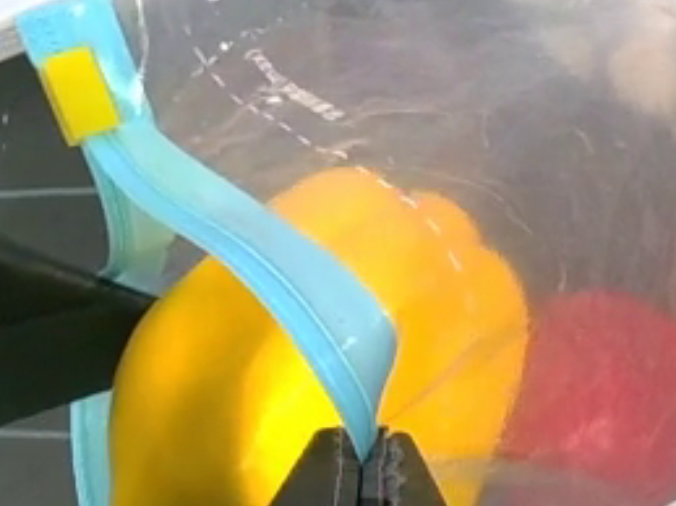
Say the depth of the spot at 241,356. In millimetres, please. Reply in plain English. The range from the camera to the spot at 241,356 is 183 mm.
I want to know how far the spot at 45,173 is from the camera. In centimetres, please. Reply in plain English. The distance between the lens and the spot at 45,173 is 46.8 cm.
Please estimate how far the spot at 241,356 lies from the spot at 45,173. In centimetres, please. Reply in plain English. As the crow flies, the spot at 241,356 to the spot at 45,173 is 31.2 cm.
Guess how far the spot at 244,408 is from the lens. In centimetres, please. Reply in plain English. The distance between the lens and the spot at 244,408 is 17.9 cm.
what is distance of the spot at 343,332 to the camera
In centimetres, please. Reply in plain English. The distance between the lens and the spot at 343,332 is 14.1 cm.
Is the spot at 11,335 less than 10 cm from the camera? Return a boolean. False
